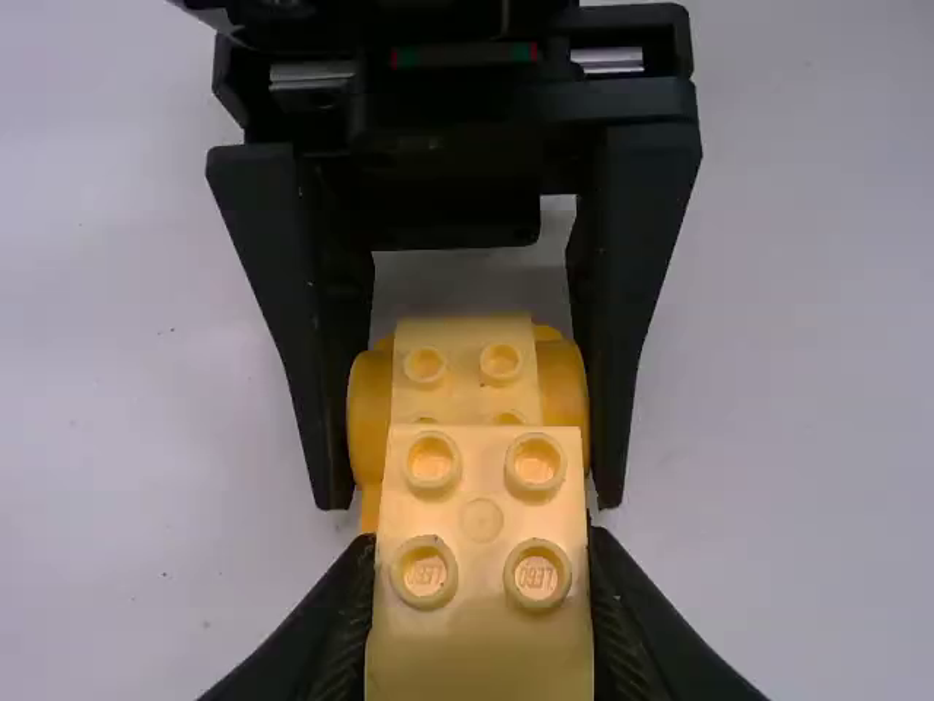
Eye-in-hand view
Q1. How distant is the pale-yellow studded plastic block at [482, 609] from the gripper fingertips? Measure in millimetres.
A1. Approximately 14 mm

